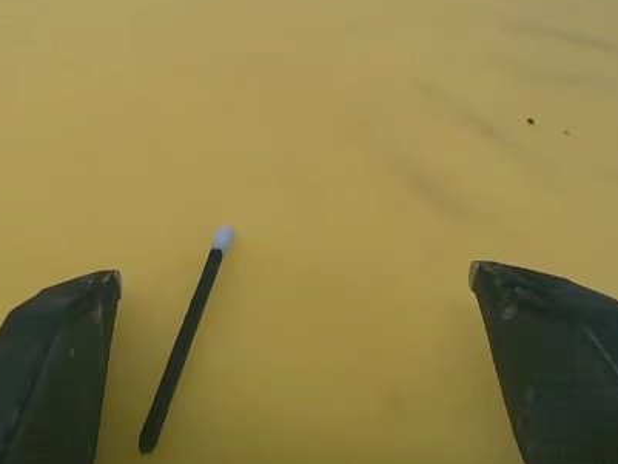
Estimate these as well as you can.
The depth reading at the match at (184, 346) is 10.7 cm.
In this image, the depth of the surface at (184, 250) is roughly 12.8 cm.
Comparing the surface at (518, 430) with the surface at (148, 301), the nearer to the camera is the surface at (518, 430).
